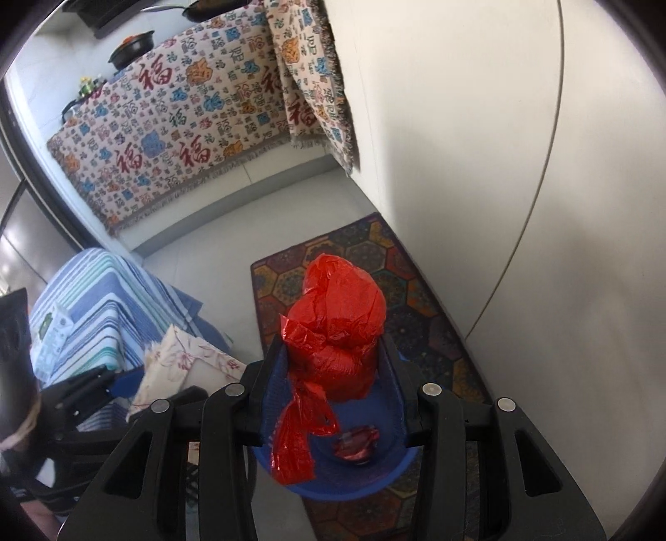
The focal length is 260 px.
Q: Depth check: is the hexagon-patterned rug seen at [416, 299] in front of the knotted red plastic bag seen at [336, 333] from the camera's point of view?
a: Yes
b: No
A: b: No
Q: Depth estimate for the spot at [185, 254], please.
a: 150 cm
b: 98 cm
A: b: 98 cm
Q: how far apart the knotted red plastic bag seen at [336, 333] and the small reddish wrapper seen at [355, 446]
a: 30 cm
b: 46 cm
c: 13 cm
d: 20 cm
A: b: 46 cm
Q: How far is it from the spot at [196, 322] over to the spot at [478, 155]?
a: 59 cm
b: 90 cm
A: a: 59 cm
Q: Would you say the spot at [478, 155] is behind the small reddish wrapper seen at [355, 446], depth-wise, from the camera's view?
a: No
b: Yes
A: a: No
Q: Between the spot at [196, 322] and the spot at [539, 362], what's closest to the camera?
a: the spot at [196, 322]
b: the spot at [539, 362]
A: b: the spot at [539, 362]
